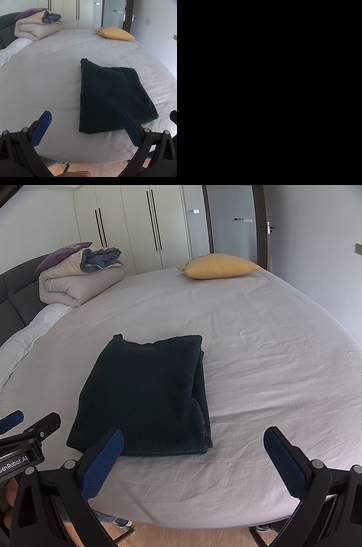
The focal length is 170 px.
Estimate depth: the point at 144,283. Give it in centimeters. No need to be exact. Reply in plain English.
The point at 144,283 has a depth from the camera of 108 cm.

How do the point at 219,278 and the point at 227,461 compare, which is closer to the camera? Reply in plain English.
Between the point at 219,278 and the point at 227,461, the one closer to the camera is the point at 227,461.

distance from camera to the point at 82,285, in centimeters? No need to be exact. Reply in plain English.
The distance from the camera to the point at 82,285 is 101 cm.

